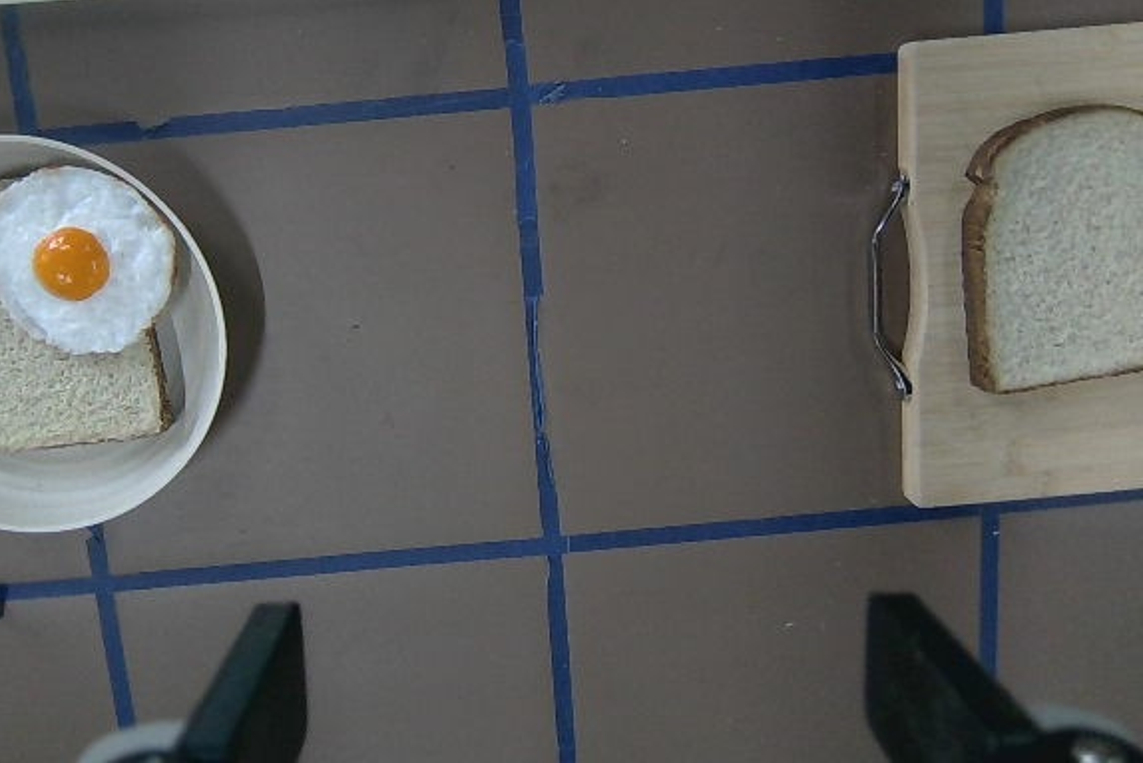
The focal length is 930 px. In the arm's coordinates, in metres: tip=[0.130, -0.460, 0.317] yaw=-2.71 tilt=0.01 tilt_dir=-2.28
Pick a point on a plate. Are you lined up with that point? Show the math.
Plate: pixel (60, 489)
Going straight down, the gripper lands at: (527, 331)
Error right in the picture ≈ -0.243 m
Error up in the picture ≈ -0.075 m
Picture right, in the arm's axes = (cos(yaw), sin(yaw)) = (cos(-2.71), sin(-2.71)) = (-0.908, -0.418)
Picture up, in the arm's axes = (-sin(yaw), cos(yaw)) = (0.418, -0.908)
Move = error right × picture right + error up × picture up = -0.243 × (-0.908, -0.418) + (-0.075) × (0.418, -0.908) = (0.189, 0.170) m
New position = tip + move = (0.130, -0.460) + (0.189, 0.170) = (0.319, -0.290) m
Distance to move = √(0.189² + 0.170²) = 0.254 m
Lined up (within 0.02 m)? 0.254 ≥ 0.02, so no
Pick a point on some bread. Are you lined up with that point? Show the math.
Bread: pixel (1052, 220)
Going straight down, the gripper lands at: (527, 331)
Error right in the picture ≈ 0.256 m
Error up in the picture ≈ 0.053 m
Picture right, in the arm's axes = (cos(yaw), sin(yaw)) = (cos(-2.71), sin(-2.71)) = (-0.908, -0.418)
Picture up, in the arm's axes = (-sin(yaw), cos(yaw)) = (0.418, -0.908)
Move = error right × picture right + error up × picture up = 0.256 × (-0.908, -0.418) + 0.053 × (0.418, -0.908) = (-0.210, -0.155) m
New position = tip + move = (0.130, -0.460) + (-0.210, -0.155) = (-0.080, -0.615) m
Distance to move = √((-0.210)² + (-0.155)²) = 0.261 m
Lined up (within 0.02 m)? 0.261 ≥ 0.02, so no
